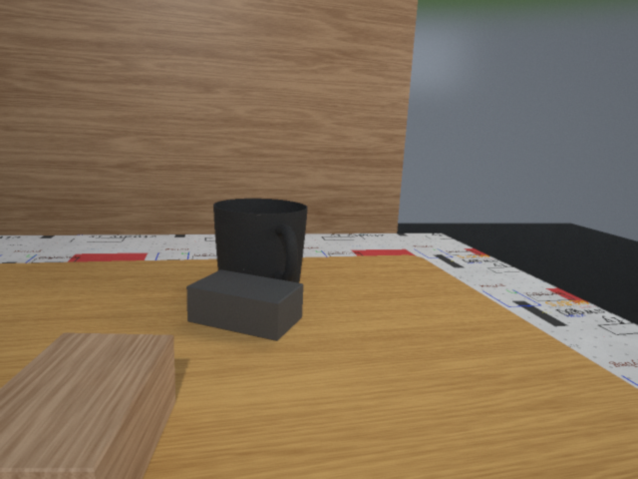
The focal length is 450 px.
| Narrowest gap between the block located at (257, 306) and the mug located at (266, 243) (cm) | 1.7 |
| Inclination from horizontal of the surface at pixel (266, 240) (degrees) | 87 |
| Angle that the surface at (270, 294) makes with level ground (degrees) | 0 |
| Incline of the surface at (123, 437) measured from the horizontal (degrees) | 90 |
